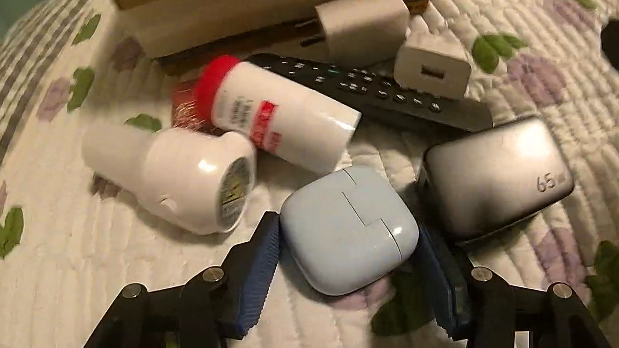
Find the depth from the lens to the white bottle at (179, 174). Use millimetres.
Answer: approx. 98 millimetres
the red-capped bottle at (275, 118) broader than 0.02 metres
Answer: yep
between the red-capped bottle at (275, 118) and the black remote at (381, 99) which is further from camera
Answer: the black remote
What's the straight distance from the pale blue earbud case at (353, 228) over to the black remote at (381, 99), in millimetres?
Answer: approx. 72 millimetres
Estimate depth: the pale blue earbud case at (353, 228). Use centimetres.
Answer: approx. 10.3 centimetres
